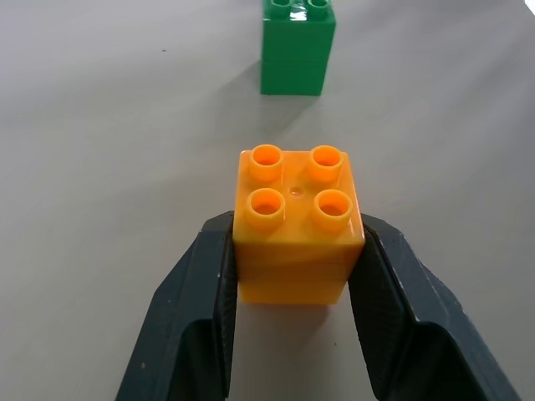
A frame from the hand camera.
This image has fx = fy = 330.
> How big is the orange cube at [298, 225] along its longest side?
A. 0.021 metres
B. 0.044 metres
B.
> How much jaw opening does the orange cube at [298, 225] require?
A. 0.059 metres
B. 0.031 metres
B.
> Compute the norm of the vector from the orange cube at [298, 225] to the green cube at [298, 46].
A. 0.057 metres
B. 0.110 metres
B.
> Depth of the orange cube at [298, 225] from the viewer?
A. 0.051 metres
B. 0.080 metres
B.
